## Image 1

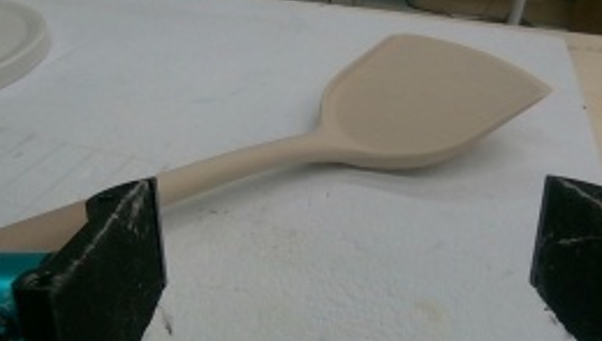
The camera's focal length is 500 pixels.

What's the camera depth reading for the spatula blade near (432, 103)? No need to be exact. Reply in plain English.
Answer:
The camera is 10 inches from the spatula blade near (432, 103).
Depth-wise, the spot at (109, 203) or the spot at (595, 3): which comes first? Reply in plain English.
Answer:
The spot at (109, 203) is the nearer one.
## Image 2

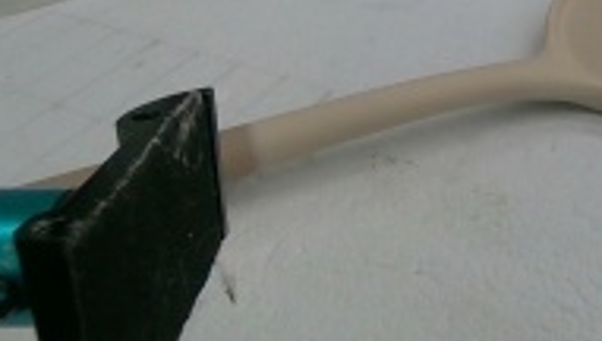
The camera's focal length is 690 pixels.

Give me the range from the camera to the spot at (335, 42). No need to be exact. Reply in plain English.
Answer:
It's roughly 10 inches from the lens.
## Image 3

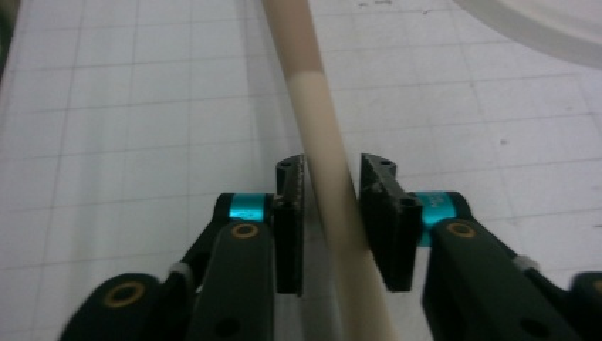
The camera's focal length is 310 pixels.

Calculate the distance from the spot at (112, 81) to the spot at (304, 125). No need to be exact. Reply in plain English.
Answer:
Roughly 3 inches.
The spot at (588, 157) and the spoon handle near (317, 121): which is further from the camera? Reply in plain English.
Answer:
It's the spot at (588, 157).
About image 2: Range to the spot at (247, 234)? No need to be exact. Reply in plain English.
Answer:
It's roughly 7 inches from the lens.
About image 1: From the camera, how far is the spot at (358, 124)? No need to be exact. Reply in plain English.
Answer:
Close to 10 inches.
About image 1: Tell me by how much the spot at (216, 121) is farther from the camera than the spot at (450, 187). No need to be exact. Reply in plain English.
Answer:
My estimate is 2 inches.
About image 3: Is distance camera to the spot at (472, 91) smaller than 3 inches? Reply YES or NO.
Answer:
NO
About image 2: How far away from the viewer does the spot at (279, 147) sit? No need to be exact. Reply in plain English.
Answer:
7 inches from the camera.
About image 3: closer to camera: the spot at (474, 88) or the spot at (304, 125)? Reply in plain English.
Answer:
Closer: the spot at (304, 125)
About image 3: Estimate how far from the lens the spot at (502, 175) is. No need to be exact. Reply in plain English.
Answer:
That's 5 inches.
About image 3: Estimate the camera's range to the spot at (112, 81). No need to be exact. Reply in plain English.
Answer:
It's 5 inches away.
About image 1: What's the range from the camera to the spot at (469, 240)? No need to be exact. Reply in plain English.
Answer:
That's 8 inches.
